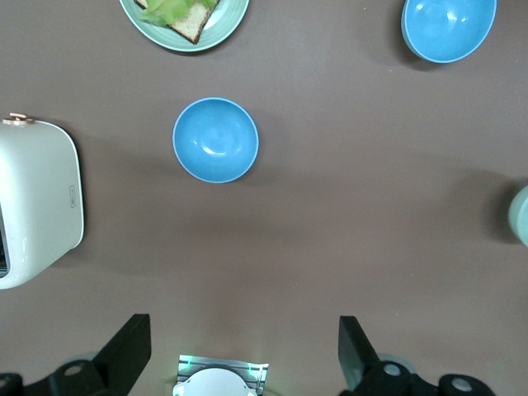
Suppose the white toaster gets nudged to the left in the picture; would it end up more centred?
no
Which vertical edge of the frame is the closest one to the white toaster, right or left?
left
